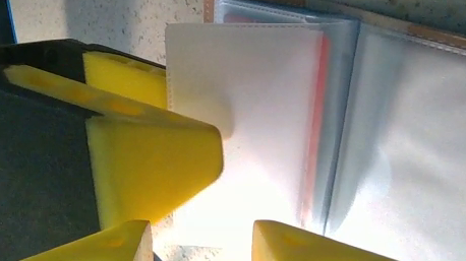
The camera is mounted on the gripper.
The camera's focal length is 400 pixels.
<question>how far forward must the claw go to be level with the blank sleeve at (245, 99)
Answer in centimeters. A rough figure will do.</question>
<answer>5 cm from the fingertips.</answer>
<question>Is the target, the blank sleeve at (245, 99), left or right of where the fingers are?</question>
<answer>Right!</answer>
